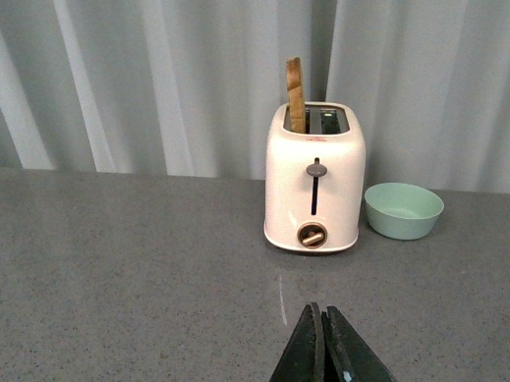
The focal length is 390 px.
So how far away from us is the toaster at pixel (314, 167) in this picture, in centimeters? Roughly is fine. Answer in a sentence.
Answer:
Looking through the camera, the toaster at pixel (314, 167) is about 46 centimeters away.
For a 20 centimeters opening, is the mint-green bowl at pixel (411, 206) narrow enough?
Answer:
yes
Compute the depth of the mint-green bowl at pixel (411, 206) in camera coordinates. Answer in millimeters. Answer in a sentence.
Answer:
The z-distance from the camera to the mint-green bowl at pixel (411, 206) is 658 millimeters.
